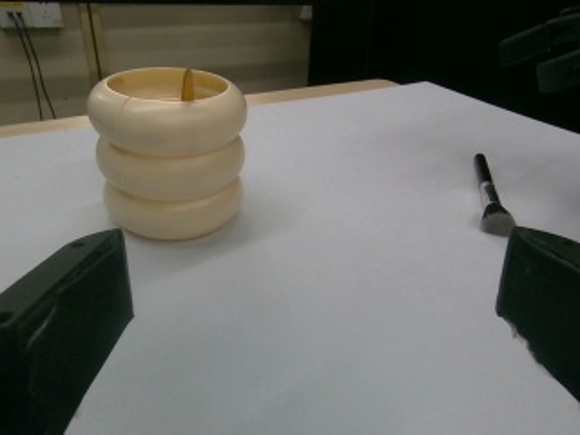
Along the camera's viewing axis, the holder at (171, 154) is 23.5cm out.
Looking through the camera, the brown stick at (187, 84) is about 22.1cm away.
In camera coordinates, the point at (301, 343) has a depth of 21.5cm.
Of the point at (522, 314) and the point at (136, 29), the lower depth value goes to the point at (522, 314).
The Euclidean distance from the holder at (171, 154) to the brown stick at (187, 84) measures 4.3cm.
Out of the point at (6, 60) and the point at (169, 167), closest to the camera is the point at (169, 167).
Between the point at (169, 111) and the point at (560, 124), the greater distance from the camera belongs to the point at (560, 124).
